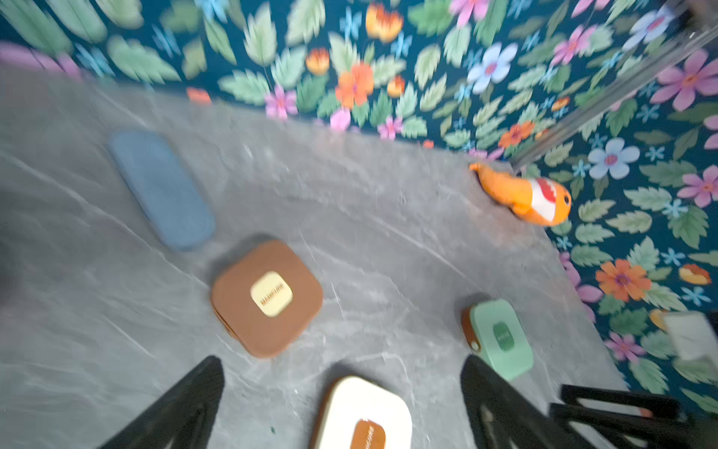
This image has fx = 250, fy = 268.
| estimated depth of the mint green case at (501, 338) | 41.0 cm. |
| the blue oblong pouch at (161, 190) camera range | 28.8 cm. |
| range to the brown case at (267, 298) | 28.9 cm. |
| line length the mint green case at (501, 338) to the blue oblong pouch at (161, 190) | 52.7 cm. |
| depth of pixel (122, 190) | 30.1 cm. |
